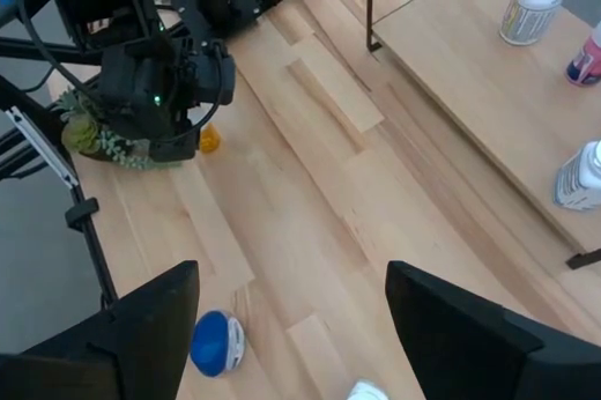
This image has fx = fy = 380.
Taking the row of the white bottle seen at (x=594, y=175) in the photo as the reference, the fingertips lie below it.
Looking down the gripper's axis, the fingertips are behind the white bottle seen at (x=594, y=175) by 24 cm.
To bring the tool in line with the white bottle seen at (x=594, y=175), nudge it right.
